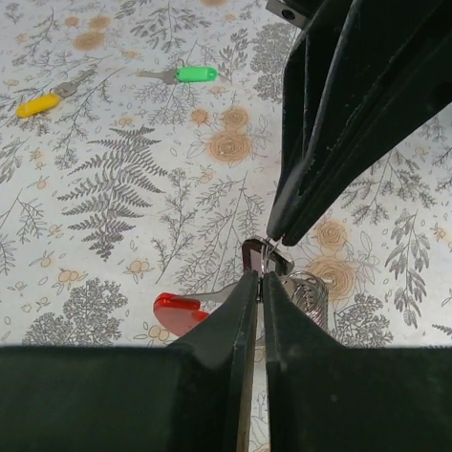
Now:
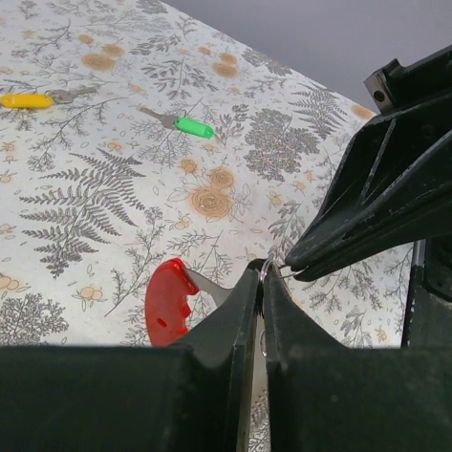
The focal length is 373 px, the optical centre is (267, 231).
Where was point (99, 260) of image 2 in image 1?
[139, 234]
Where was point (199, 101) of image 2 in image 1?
[195, 44]
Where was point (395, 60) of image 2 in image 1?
moved
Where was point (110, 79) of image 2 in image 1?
[104, 54]
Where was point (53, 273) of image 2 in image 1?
[102, 257]
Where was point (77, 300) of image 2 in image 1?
[129, 275]
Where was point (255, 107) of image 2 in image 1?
[255, 27]
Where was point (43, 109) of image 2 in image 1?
[53, 108]
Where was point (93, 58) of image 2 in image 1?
[83, 39]
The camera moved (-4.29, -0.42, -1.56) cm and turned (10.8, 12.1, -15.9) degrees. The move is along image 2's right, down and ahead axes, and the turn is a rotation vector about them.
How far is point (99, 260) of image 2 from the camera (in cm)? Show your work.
Match in image 1: (139, 234)
Lens distortion: small
Corrected for the turn = (139, 234) rotated by (-10.8, -12.1, 15.9) degrees = (36, 257)
Shift in x = 36 - 99 = -63 px
Pixels from centre = 36 - 267 = -231 px
Depth = (focal length * move right - pixels from centre * move ahead) / shift = (373 * (-4.29) - (-231) * (-1.56)) / (-63) = (-1600.17 - 360.36) / (-63) = -1960.53 / (-63) = 31.1 cm
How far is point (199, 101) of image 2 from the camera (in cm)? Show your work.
Match in image 1: (195, 44)
Lens distortion: small
Corrected for the turn = (195, 44) rotated by (-10.8, -12.1, 15.9) degrees = (163, 96)
Shift in x = 163 - 199 = -36 px
Pixels from centre = 163 - 267 = -104 px
Depth = (focal length * move right - pixels from centre * move ahead) / shift = (373 * (-4.29) - (-104) * (-1.56)) / (-36) = (-1600.17 - 162.24) / (-36) = -1762.41 / (-36) = 49.0 cm
